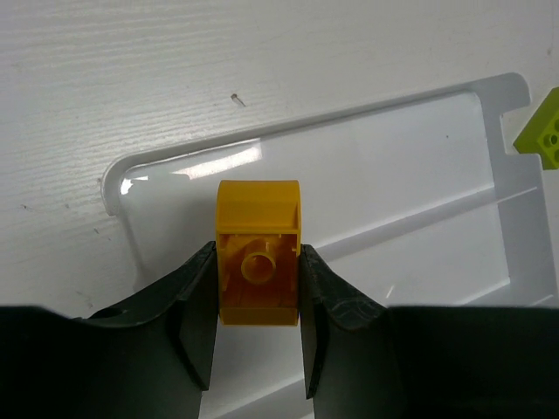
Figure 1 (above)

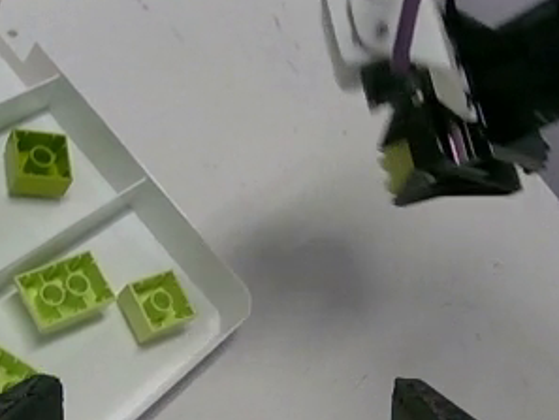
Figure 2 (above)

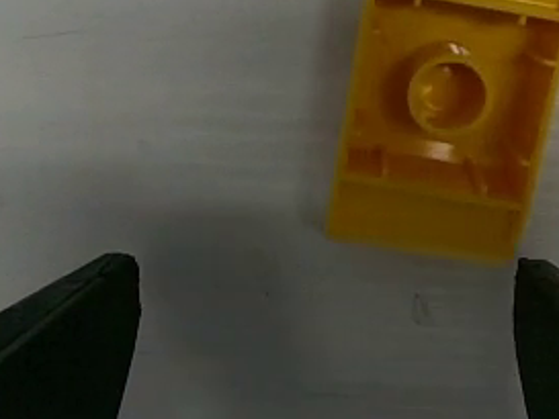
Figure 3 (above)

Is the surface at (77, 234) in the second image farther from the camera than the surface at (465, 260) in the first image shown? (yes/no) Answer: Yes
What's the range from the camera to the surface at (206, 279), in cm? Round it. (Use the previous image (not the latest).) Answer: Approximately 46cm
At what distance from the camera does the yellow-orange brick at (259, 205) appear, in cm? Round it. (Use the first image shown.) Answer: Approximately 13cm
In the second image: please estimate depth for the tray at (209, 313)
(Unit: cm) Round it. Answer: Approximately 46cm
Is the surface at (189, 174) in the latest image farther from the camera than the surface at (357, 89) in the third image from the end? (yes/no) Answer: No
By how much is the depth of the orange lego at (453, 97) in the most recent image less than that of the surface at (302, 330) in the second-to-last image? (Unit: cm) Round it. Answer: 37cm
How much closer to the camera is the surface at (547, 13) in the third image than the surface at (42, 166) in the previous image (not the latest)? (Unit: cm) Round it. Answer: 31cm
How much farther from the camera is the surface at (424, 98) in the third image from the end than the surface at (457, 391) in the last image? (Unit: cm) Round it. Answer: 8cm
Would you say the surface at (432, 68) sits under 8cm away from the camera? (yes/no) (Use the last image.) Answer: No
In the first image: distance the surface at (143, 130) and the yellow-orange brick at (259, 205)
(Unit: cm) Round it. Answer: Approximately 9cm
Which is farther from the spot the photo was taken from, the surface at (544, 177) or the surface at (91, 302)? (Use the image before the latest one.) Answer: The surface at (544, 177)
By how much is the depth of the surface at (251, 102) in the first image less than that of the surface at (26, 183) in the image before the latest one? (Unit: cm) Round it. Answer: 22cm
